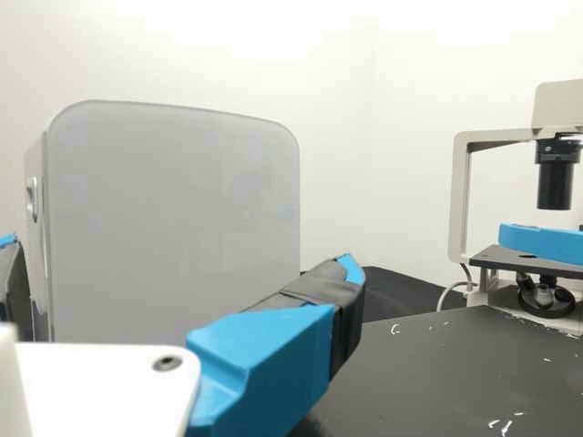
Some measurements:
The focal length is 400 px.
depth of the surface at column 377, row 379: 39.1 cm
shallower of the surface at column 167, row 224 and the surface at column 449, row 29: the surface at column 167, row 224
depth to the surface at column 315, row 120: 135.2 cm
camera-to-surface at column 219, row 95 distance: 119.3 cm
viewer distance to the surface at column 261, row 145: 45.0 cm
